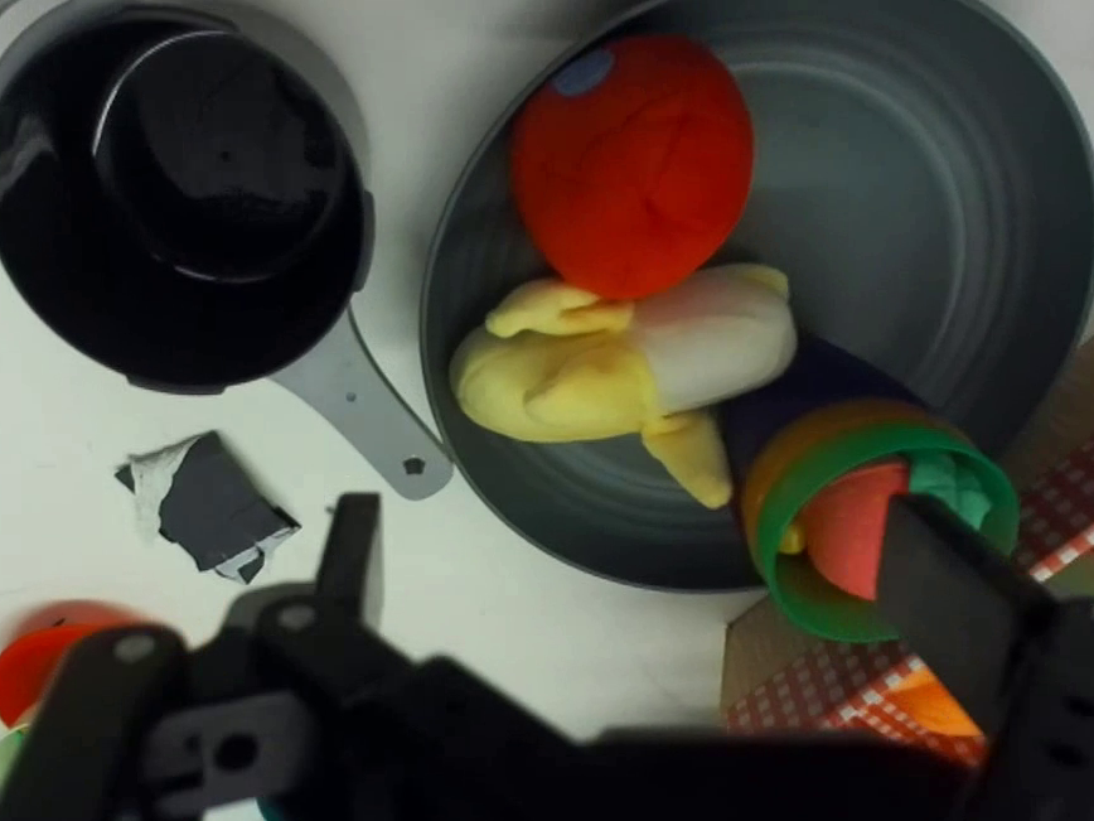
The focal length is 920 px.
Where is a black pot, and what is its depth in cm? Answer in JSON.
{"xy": [173, 203], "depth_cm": 34.9}
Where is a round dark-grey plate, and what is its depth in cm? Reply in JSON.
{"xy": [924, 209], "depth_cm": 35.4}
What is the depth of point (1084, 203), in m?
0.327
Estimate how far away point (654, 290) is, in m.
0.302
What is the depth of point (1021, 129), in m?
0.325
